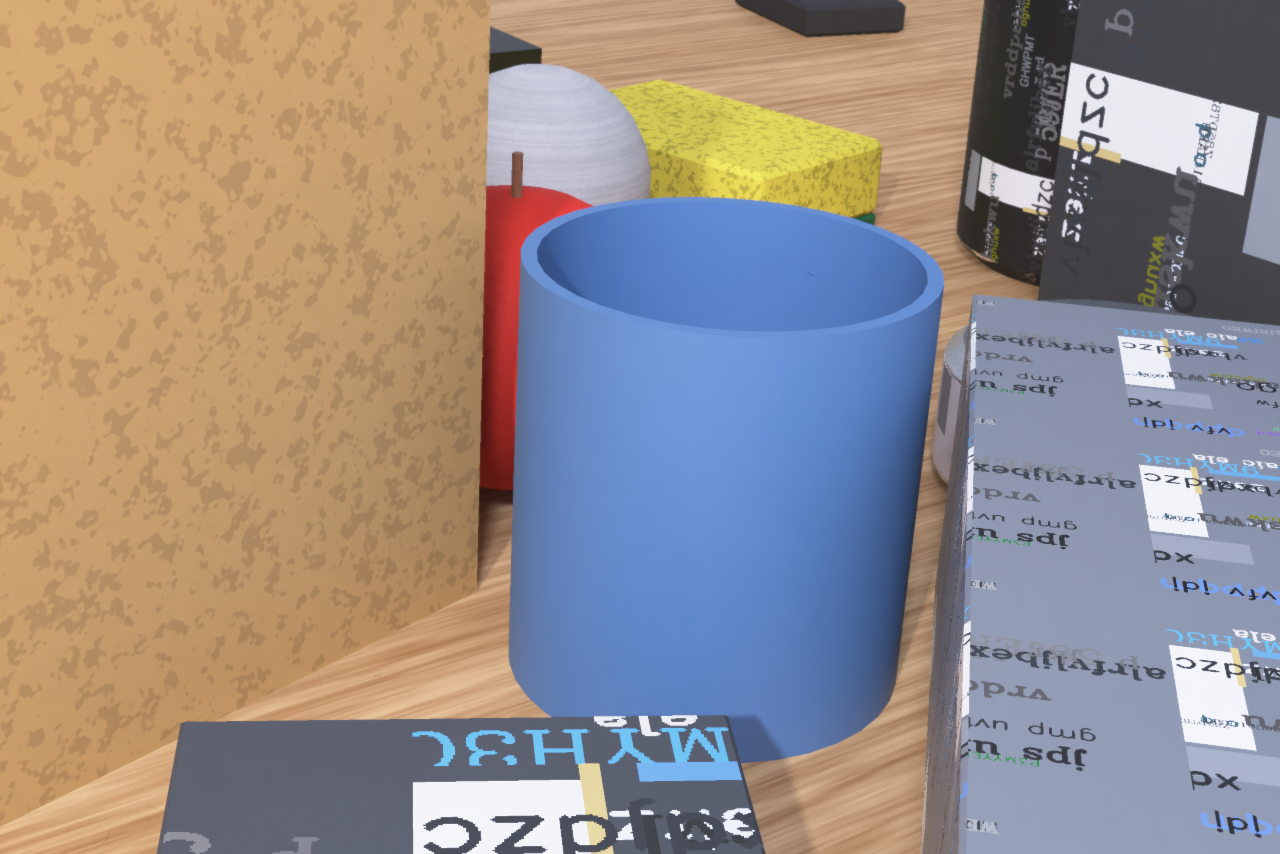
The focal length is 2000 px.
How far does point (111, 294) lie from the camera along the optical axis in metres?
0.327

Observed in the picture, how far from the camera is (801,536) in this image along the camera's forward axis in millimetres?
355

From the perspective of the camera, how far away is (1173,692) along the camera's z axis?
0.268 metres

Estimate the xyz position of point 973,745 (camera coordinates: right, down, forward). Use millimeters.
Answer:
(42, 40, 254)

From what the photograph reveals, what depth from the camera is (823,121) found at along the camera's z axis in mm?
798

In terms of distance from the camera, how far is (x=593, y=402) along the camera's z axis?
352 millimetres

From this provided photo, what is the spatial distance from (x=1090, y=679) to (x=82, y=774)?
0.182 m

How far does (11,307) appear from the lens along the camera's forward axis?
0.312 m

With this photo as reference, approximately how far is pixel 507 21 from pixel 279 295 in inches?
23.62

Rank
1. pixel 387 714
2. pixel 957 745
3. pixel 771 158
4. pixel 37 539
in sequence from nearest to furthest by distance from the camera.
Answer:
pixel 957 745 → pixel 37 539 → pixel 387 714 → pixel 771 158

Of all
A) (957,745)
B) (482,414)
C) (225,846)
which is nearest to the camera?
(957,745)

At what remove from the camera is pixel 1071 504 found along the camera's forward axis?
1.052 ft

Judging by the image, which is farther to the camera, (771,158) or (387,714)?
(771,158)

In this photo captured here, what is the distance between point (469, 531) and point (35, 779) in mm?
108

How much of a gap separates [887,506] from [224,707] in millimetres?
130

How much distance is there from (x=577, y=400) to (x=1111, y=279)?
245 millimetres

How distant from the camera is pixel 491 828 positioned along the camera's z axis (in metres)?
0.303

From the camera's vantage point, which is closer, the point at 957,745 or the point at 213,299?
the point at 957,745

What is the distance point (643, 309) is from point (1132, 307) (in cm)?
15.9

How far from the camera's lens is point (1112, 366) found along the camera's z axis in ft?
1.238

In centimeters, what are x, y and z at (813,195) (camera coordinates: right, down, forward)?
(5.5, -7.4, 63.9)

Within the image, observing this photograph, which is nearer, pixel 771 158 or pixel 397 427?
pixel 397 427

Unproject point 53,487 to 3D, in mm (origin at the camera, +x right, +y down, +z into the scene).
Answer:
(-96, 10, 329)
